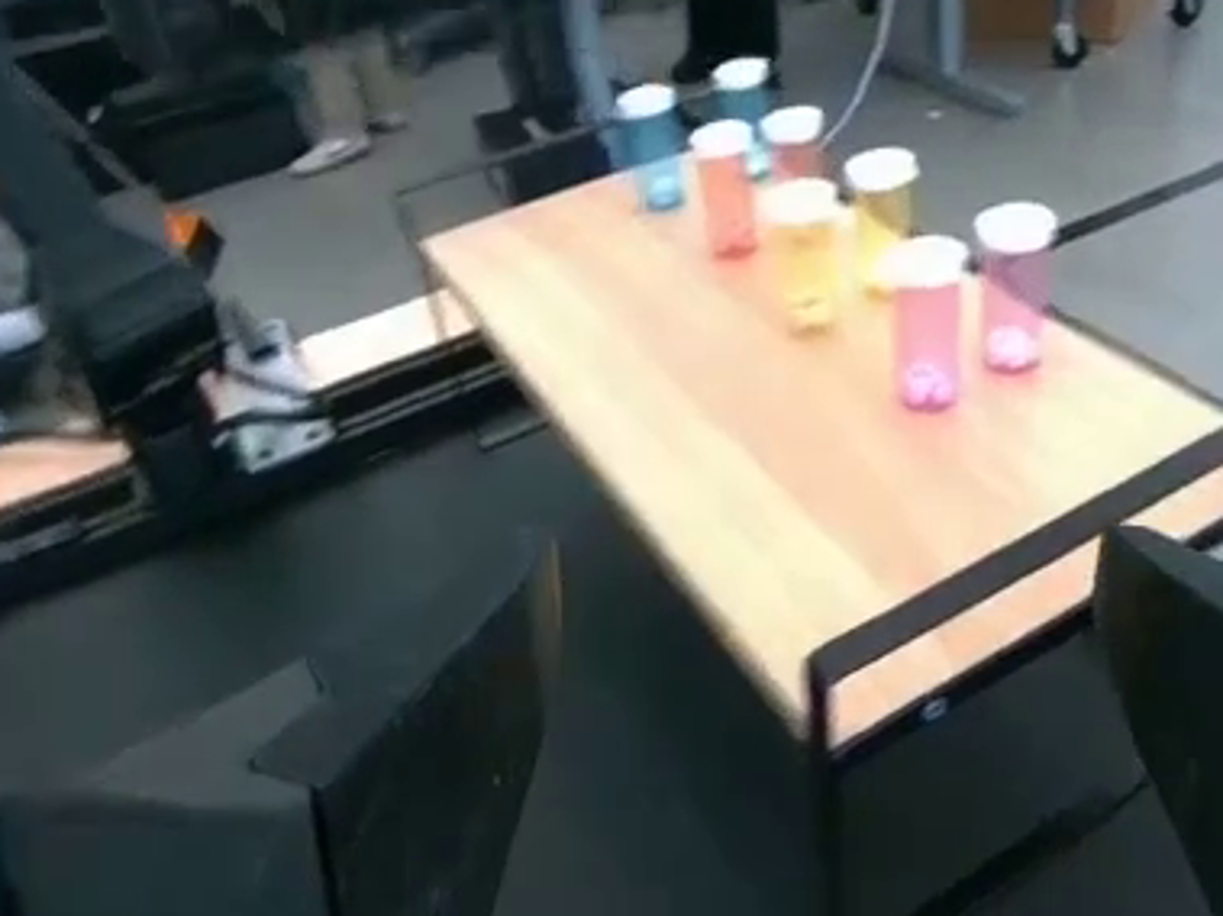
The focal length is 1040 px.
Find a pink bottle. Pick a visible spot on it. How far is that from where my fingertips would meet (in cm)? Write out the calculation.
Where the fingertips would meet: at (825, 567), depth ≈ 10.9 cm
Pink bottle: at (1018, 227), depth ≈ 38.2 cm
Ahead = object depth - fingertip depth = 38.2 - 10.9 = 27.3 cm
Right of the fingertips ≈ 9.7 cm
Down from the fingertips ≈ -7.8 cm
Total distance = √(ahead² + right² + down²) = √(27.3² + 9.7² + (-7.8)²) = 30.0 cm
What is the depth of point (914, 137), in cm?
316.6
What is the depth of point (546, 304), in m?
0.50
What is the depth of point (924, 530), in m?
0.34
